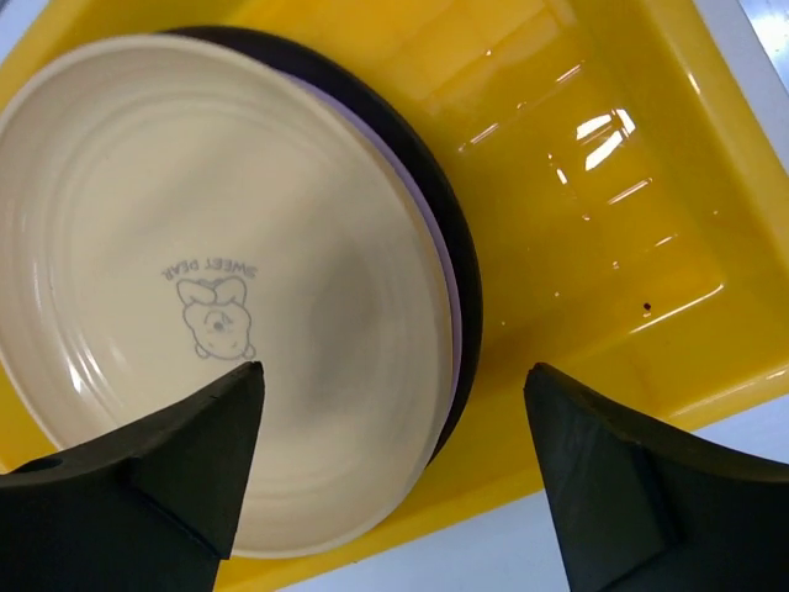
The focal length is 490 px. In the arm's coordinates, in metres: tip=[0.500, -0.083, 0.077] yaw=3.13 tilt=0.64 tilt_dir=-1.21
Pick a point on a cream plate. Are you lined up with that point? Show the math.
Cream plate: pixel (210, 296)
Spot straight below the gripper: (408, 352)
Offset right in the image: about -0.080 m
Offset up in the image: about 0.013 m
Image right, in the arm's axes = (cos(yaw), sin(yaw)) = (cos(3.13), sin(3.13)) = (-1.000, 0.012)
Image up, in the arm's axes = (-sin(yaw), cos(yaw)) = (-0.012, -1.000)
Move = offset right * image right + offset up * image up = -0.080 * (-1.000, 0.012) + 0.013 * (-0.012, -1.000) = (0.080, -0.014) m
Goal = tip + move = (0.500, -0.083) + (0.080, -0.014) = (0.580, -0.097) m
Length of the move = sqrt(0.080^2 + (-0.014)^2) = 0.081 m
Lined up (within 0.02 m)? 0.081 >= 0.02, so no
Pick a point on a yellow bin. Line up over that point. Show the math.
Yellow bin: pixel (593, 185)
Spot straight below the gripper: (408, 352)
Offset right in the image: about 0.062 m
Offset up in the image: about 0.054 m
Image right, in the arm's axes = (cos(yaw), sin(yaw)) = (cos(3.13), sin(3.13)) = (-1.000, 0.012)
Image up, in the arm's axes = (-sin(yaw), cos(yaw)) = (-0.012, -1.000)
Move = offset right * image right + offset up * image up = 0.062 * (-1.000, 0.012) + 0.054 * (-0.012, -1.000) = (-0.063, -0.053) m
Goal = tip + move = (0.500, -0.083) + (-0.063, -0.053) = (0.437, -0.136) m
Length of the move = sqrt((-0.063)^2 + (-0.053)^2) = 0.082 m
Lined up before moving (within 0.02 m)? 0.082 >= 0.02, so no
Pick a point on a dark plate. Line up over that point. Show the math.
Dark plate: pixel (467, 265)
Spot straight below the gripper: (408, 352)
Offset right in the image: about 0.016 m
Offset up in the image: about 0.025 m
Image right, in the arm's axes = (cos(yaw), sin(yaw)) = (cos(3.13), sin(3.13)) = (-1.000, 0.012)
Image up, in the arm's axes = (-sin(yaw), cos(yaw)) = (-0.012, -1.000)
Move = offset right * image right + offset up * image up = 0.016 * (-1.000, 0.012) + 0.025 * (-0.012, -1.000) = (-0.016, -0.025) m
Goal = tip + move = (0.500, -0.083) + (-0.016, -0.025) = (0.484, -0.108) m
Length of the move = sqrt((-0.016)^2 + (-0.025)^2) = 0.030 m
Lined up before moving (within 0.02 m)? 0.030 >= 0.02, so no
